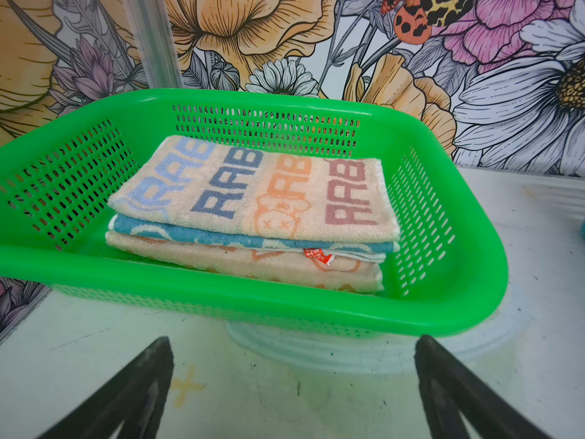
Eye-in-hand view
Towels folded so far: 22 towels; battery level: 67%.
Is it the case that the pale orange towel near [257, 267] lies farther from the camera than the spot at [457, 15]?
no

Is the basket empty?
No, there are folded towels in it.

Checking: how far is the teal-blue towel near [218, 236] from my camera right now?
~0.221 meters

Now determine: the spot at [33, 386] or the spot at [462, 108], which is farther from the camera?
the spot at [462, 108]

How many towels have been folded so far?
22 towels

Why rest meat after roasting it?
Resting helps the meat keep its juices when it is cut.

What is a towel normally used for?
It is normally used for drying things, such as hands or the body.

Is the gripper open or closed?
The gripper is open.

